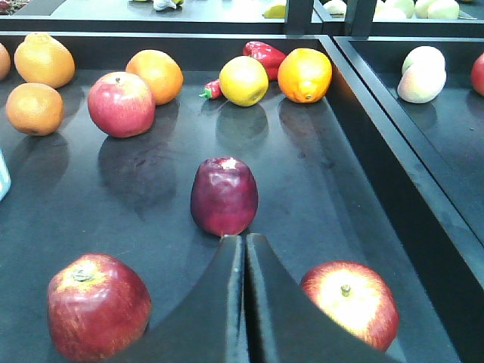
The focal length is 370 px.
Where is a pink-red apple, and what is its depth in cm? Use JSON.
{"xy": [121, 104], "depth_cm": 52.9}
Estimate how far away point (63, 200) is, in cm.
46.4
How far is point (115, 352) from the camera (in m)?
0.280
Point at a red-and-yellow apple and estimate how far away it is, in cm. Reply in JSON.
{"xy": [350, 303], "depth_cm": 27.5}
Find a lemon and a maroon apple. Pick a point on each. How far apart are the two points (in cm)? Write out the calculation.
Lemon: pixel (243, 80), depth ≈ 62.2 cm
Maroon apple: pixel (224, 195), depth ≈ 37.7 cm
Gap in the image plane ≈ 17.6 cm
Depth gap = 62.2 - 37.7 = 24.5 cm
Total distance = √(gap in the image plane² + depth gap²) = √(17.6² + 24.5²) = 30.2 cm
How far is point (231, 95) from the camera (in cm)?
64.4
